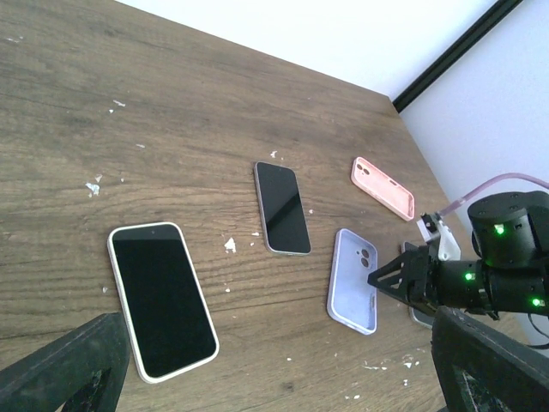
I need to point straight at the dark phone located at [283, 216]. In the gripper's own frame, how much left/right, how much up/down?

To line the gripper up with the dark phone located at [283, 216] in its own frame, it should move 0.007 m right and 0.139 m down.

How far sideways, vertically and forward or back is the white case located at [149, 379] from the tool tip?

The fingertips need to go 0.109 m left, 0.179 m down and 0.124 m forward.

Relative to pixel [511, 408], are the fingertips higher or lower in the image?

In the image, the fingertips appear higher than pixel [511, 408].

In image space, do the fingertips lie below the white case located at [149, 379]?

No.

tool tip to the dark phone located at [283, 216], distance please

It measures 0.383 m.

